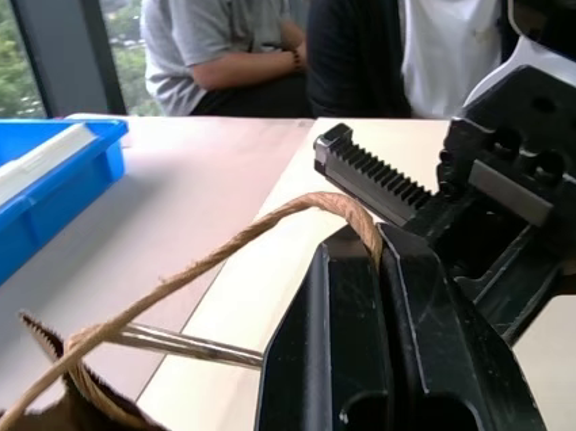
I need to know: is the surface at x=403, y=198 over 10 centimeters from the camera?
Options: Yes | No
Yes
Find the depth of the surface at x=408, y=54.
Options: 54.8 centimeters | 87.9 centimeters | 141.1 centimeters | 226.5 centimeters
87.9 centimeters
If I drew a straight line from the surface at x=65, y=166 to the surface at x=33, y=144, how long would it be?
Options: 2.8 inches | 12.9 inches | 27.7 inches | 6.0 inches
6.0 inches
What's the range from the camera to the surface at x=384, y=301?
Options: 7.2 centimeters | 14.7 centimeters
7.2 centimeters
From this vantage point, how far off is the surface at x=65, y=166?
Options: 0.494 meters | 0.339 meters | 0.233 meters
0.494 meters
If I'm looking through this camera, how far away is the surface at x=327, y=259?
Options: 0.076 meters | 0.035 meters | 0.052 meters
0.076 meters
